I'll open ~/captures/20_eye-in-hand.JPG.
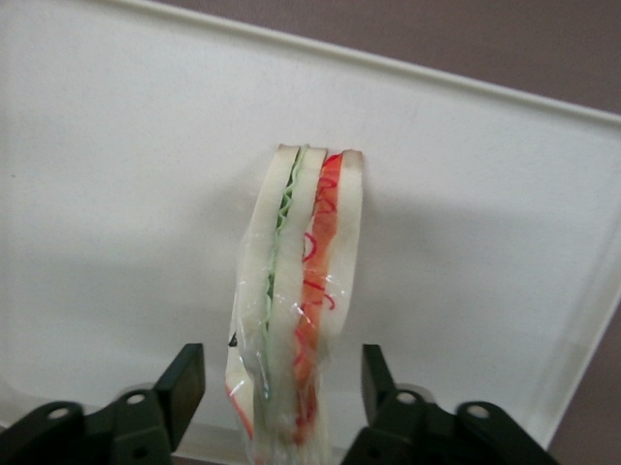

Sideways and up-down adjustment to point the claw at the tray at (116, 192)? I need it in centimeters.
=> 9.8 centimetres left, 6.8 centimetres up.
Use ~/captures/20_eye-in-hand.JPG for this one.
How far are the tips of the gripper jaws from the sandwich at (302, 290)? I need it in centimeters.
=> 4.1 centimetres.
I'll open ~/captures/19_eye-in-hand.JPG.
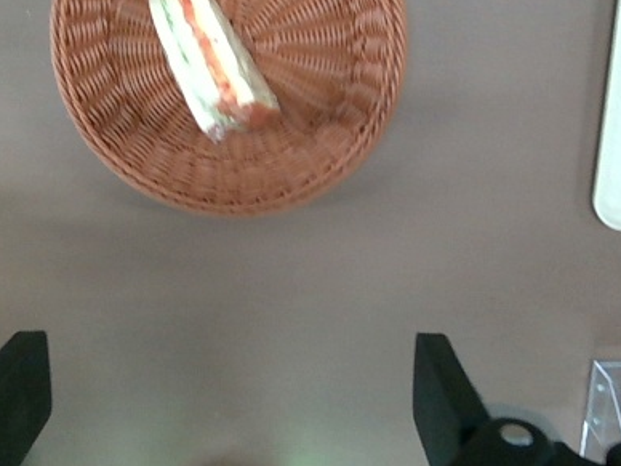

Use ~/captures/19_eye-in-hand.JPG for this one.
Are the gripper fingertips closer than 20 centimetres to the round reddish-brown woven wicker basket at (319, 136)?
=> Nope.
